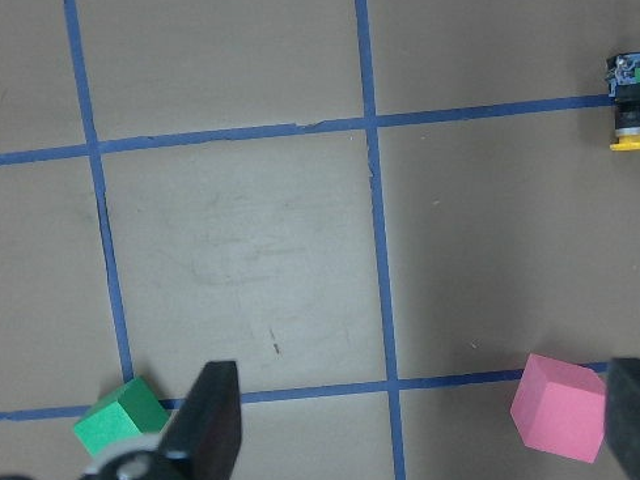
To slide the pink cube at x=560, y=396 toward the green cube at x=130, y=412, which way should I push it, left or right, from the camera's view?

left

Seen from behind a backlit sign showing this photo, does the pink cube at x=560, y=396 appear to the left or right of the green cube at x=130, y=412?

left

